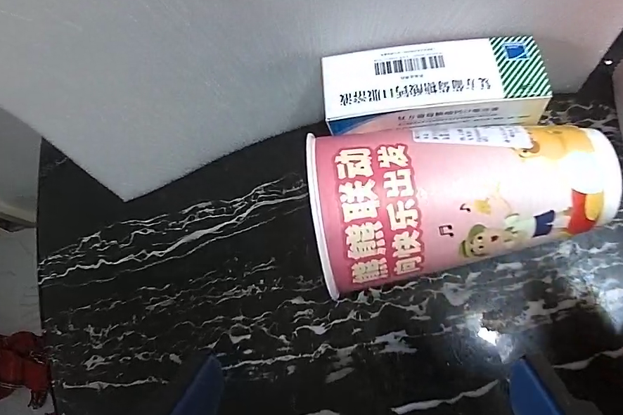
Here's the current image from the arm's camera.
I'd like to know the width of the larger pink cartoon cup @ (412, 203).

69 millimetres

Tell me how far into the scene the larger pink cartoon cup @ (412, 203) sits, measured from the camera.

198 millimetres

